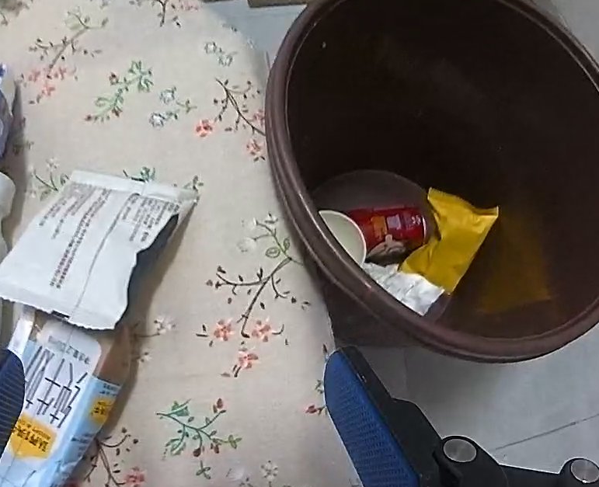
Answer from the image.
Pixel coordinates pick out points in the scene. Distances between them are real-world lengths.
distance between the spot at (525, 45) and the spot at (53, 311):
0.355 m
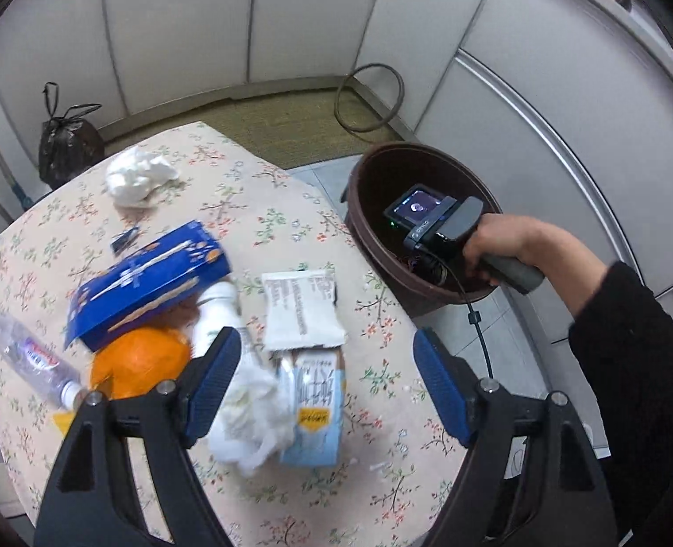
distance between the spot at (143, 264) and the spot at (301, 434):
0.206 m
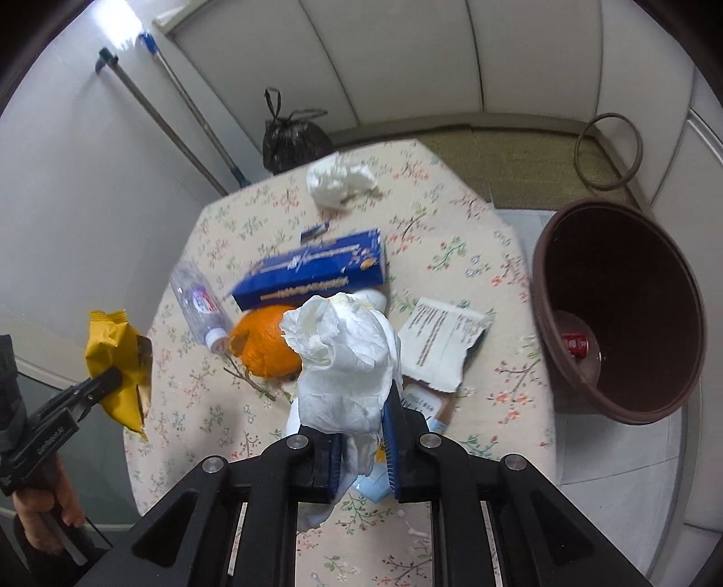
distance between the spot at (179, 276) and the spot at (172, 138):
0.387 m
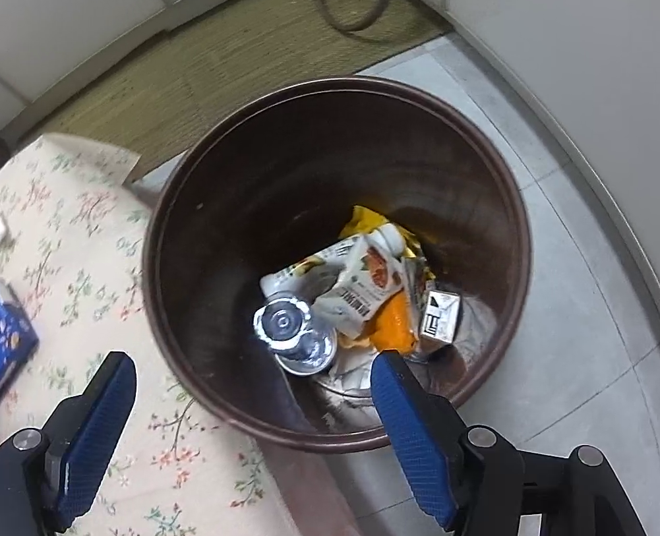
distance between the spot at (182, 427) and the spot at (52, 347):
0.151 m
